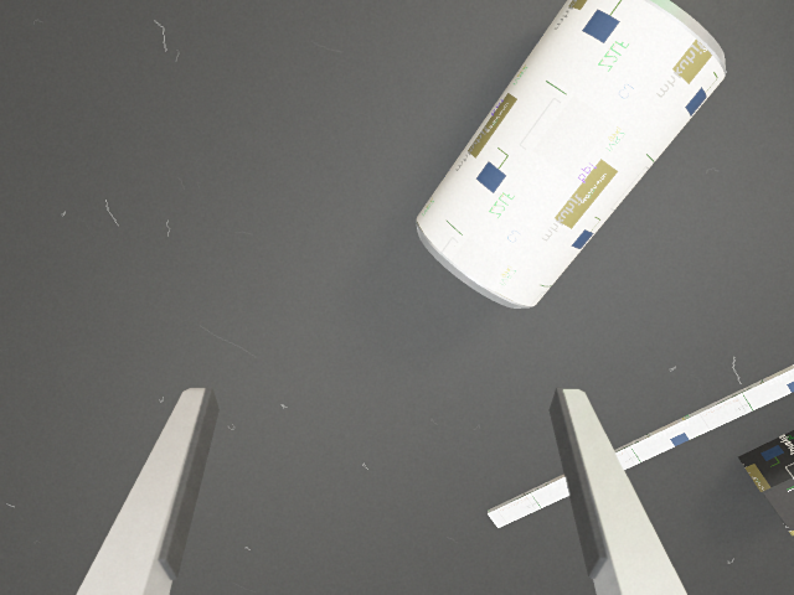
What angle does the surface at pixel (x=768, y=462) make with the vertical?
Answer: 0°
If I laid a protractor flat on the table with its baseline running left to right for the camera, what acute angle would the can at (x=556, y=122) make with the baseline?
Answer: 56°
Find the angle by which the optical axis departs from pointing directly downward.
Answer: 20°
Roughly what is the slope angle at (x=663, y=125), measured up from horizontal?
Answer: 43°
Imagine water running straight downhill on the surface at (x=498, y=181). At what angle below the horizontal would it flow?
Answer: 27°
